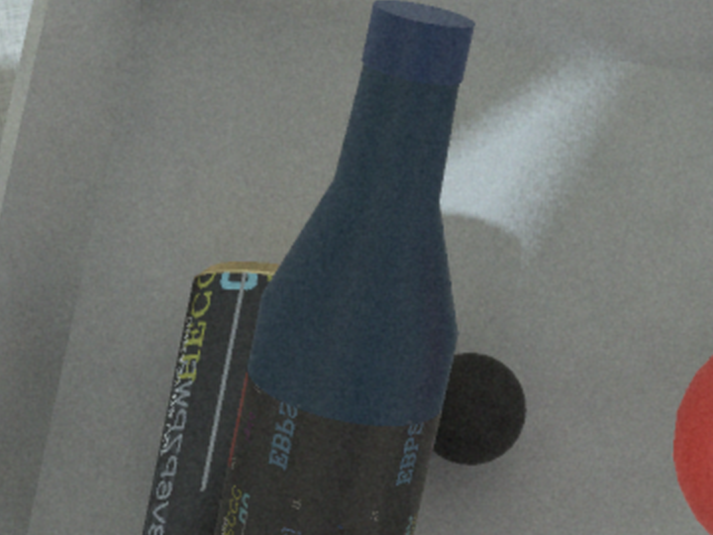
camera depth of the bottle at x=341, y=395 - 613 mm
camera depth of the point at x=290, y=211 - 799 mm
camera depth of the ball at x=480, y=411 - 735 mm
camera depth of the point at x=650, y=385 - 771 mm
camera depth of the point at x=462, y=282 - 787 mm
